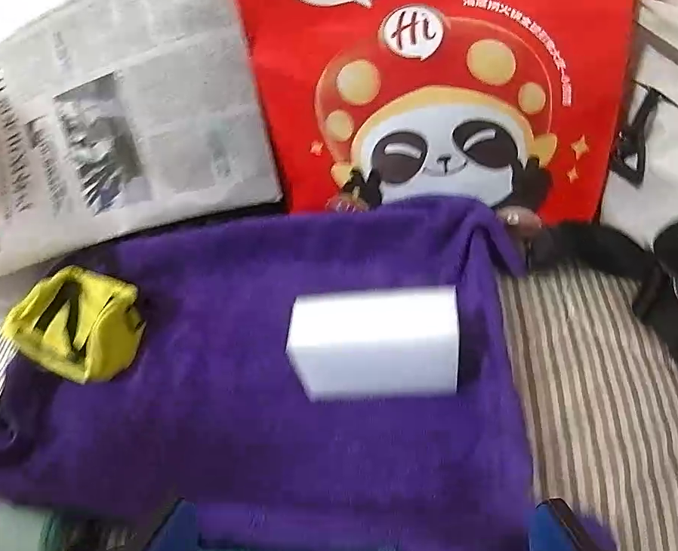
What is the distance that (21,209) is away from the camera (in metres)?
0.310

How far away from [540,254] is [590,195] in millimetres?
58

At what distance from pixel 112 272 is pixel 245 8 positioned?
0.216m

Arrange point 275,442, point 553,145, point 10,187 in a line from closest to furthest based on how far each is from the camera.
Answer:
point 275,442 → point 553,145 → point 10,187

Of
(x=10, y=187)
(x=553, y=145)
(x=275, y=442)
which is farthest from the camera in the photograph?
(x=10, y=187)

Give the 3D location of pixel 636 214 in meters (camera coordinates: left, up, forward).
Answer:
(-0.194, 0.050, 0.262)

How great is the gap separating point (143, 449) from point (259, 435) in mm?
75

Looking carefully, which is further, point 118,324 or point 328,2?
point 118,324

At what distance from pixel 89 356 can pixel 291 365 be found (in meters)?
0.138

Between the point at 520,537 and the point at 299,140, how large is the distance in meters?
0.265

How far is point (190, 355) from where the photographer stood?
0.291m

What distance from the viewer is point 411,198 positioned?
0.309 meters

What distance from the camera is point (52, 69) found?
0.269 m

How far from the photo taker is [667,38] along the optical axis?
0.641 ft

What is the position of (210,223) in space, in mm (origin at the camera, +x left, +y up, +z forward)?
(97, 42, 343)

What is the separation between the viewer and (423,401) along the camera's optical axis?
0.236 meters

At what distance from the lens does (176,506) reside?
0.309 feet

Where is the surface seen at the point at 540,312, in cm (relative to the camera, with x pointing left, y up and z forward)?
(-12.7, -2.0, 27.5)

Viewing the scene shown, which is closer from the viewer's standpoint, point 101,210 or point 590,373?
point 590,373

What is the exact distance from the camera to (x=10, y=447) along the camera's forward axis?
9.33 inches

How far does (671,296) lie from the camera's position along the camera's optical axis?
0.229 metres

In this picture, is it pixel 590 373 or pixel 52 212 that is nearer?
pixel 590 373

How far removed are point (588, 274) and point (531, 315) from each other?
0.063 meters
